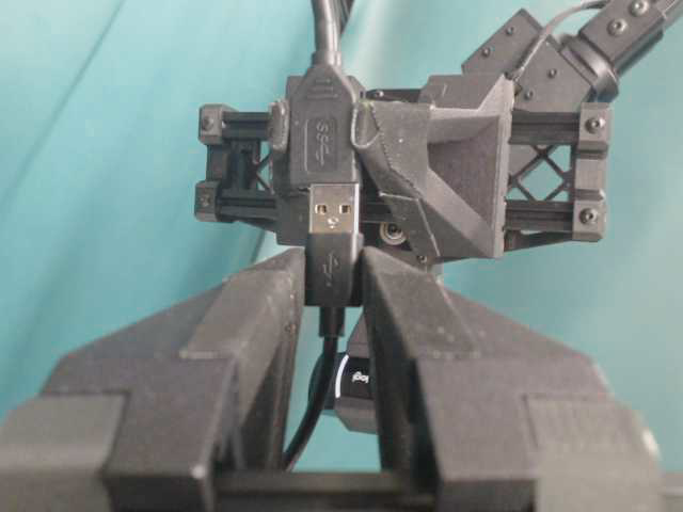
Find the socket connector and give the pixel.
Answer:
(321, 128)

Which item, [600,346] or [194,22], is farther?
[600,346]

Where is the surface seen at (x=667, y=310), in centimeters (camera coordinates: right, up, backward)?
(34.4, -4.7, -72.2)

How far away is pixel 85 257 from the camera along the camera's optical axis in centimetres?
43.3

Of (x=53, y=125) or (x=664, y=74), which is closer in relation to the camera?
(x=53, y=125)

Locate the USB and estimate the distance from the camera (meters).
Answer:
(333,228), 0.164 meters

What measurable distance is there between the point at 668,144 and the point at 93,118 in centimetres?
61.1

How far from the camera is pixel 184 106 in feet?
1.73

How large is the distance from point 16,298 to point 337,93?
27.8 cm

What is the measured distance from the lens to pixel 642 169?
759mm

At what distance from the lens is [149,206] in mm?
501

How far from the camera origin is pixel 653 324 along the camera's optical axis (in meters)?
0.72

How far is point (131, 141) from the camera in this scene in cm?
46.3

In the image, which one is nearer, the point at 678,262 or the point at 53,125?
the point at 53,125

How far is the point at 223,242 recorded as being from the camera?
64.6 centimetres

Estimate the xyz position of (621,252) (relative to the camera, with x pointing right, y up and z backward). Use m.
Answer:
(0.309, 0.015, -0.754)

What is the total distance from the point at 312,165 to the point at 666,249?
67.1cm

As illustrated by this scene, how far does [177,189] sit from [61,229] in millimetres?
144

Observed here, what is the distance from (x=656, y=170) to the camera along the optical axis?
2.472 ft
